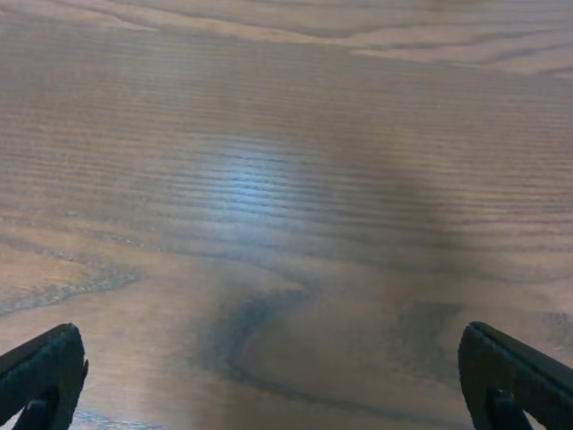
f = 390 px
Question: Please verify whether the lens is less than 30 cm from the point at (x=59, y=241).
Answer: yes

Question: what is distance between the point at (x=556, y=386) and the point at (x=291, y=126)
[centimeters] A rough figure will do.
Answer: 20 cm

Question: What's the distance from my viewpoint to the point at (x=258, y=81) (centimeters)? A rough figure will do.
Answer: 26 cm

